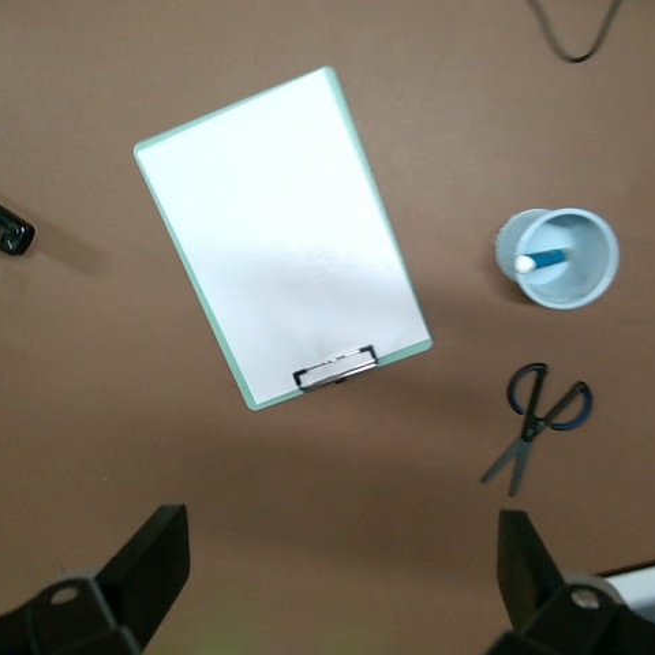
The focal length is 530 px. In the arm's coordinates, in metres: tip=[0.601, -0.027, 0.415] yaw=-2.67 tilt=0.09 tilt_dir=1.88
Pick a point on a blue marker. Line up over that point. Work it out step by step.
Blue marker: pixel (543, 261)
Spot straight below the gripper: (374, 306)
Gap right in the picture ≈ 0.158 m
Gap up in the picture ≈ 0.053 m
Picture right, in the arm's axes = (cos(yaw), sin(yaw)) = (cos(-2.67), sin(-2.67)) = (-0.891, -0.454)
Picture up, in the arm's axes = (-sin(yaw), cos(yaw)) = (0.454, -0.891)
Move = gap right × picture right + gap up × picture up = 0.158 × (-0.891, -0.454) + 0.053 × (0.454, -0.891) = (-0.117, -0.119) m
New position = tip + move = (0.601, -0.027) + (-0.117, -0.119) = (0.484, -0.146) m
Length of the move = √((-0.117)² + (-0.119)²) = 0.167 m
Already lined up (within 0.02 m)? 0.167 ≥ 0.02, so no
